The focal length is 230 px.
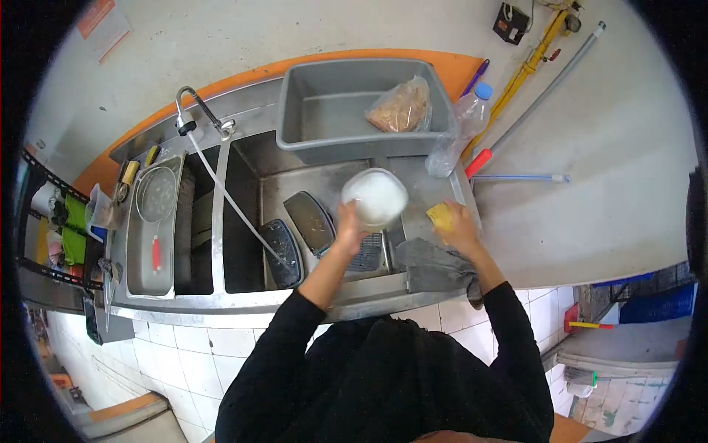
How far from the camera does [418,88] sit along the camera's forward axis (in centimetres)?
59.9

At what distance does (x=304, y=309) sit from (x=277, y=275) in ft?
1.360

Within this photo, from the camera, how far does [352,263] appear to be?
0.854 meters

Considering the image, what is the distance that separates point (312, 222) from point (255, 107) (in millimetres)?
488

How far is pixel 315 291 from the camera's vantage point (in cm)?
37.8

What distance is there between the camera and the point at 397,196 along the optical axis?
51.4cm

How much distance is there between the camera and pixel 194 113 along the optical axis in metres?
0.581

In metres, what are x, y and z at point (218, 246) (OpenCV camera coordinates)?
(-0.396, 0.066, 0.548)

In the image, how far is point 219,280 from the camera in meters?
0.524

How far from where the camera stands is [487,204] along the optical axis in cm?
104.0

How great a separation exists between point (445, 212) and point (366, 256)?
0.388 m

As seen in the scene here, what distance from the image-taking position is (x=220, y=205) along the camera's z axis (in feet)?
1.899

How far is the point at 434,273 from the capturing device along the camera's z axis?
52.6 cm

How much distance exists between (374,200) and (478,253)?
0.259m

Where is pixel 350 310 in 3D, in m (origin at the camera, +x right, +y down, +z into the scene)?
(-0.020, 0.206, 0.503)

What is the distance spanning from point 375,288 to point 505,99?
79.6 centimetres

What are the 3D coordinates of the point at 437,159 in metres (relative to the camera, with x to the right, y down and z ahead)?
(0.205, -0.167, 0.551)
